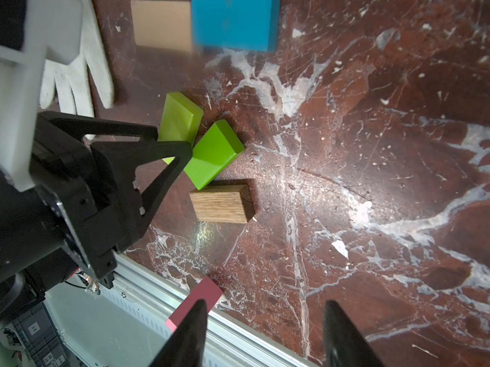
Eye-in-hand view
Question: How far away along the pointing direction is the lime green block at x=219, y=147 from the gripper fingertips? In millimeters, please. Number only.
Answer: 117

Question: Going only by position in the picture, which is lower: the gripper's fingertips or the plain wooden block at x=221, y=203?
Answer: the gripper's fingertips

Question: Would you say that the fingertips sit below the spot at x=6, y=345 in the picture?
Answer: no

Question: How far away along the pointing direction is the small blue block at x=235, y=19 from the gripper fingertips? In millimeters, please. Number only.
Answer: 114

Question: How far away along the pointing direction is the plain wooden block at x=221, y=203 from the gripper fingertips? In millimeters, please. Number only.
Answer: 115

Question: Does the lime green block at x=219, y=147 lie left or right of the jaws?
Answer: left

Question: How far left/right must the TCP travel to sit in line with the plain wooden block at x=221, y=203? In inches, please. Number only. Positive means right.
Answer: -1.6

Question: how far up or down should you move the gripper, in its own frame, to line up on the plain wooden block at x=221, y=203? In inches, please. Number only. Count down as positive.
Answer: 1.1

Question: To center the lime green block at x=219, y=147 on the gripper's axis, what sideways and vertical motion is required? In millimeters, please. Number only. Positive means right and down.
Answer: [-38, -20]

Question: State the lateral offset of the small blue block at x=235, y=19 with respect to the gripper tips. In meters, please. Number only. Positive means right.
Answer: -0.020

